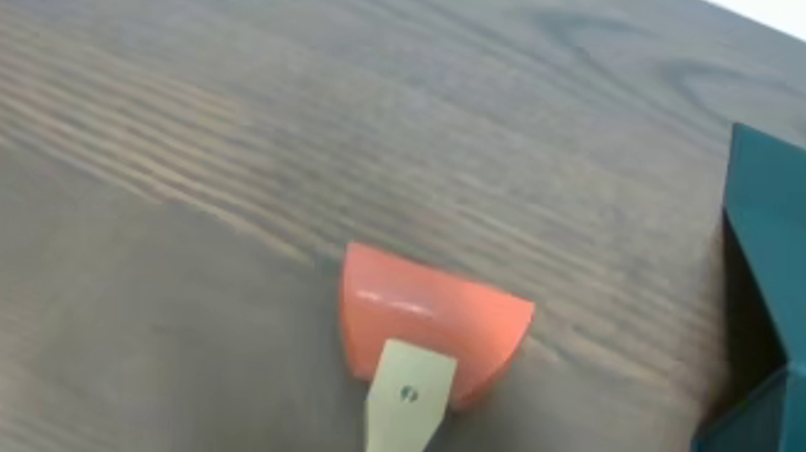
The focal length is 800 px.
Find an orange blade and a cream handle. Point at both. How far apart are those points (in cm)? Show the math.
Orange blade: pixel (409, 303), depth ≈ 37.5 cm
Cream handle: pixel (414, 379), depth ≈ 34.8 cm
Gap across the image ≈ 3.4 cm
Depth gap = 37.5 - 34.8 = 2.7 cm
Total distance = sqrt(gap across the image^2 + depth gap^2) = sqrt(3.4^2 + 2.7^2) = 4.3 cm
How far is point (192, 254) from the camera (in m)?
0.38
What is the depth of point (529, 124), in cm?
47.2
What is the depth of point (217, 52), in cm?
44.5
